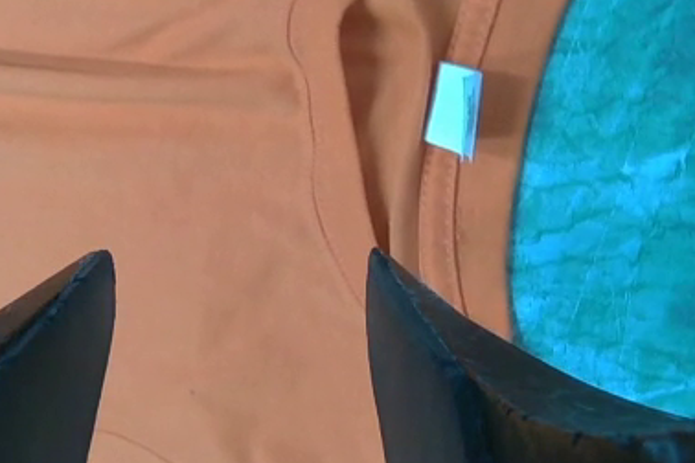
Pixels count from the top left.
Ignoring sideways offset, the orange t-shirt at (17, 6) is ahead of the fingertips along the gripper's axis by 7.4 inches.
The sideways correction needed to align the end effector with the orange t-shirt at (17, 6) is 4.2 inches left.
